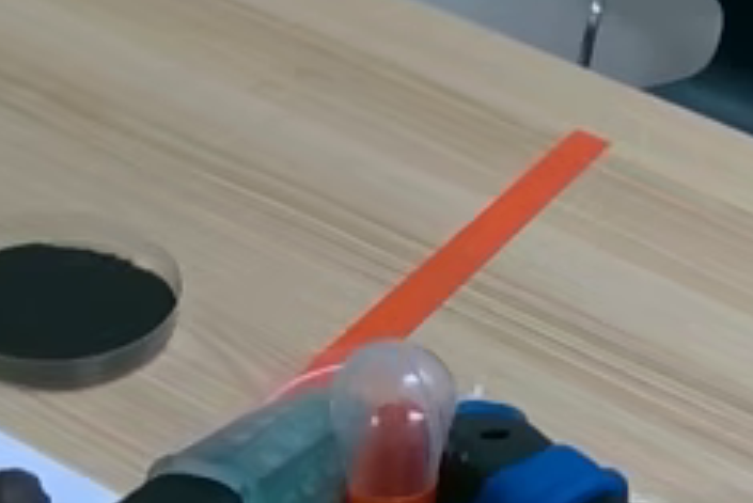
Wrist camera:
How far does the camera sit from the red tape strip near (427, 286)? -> The red tape strip near (427, 286) sits about 510 millimetres away.
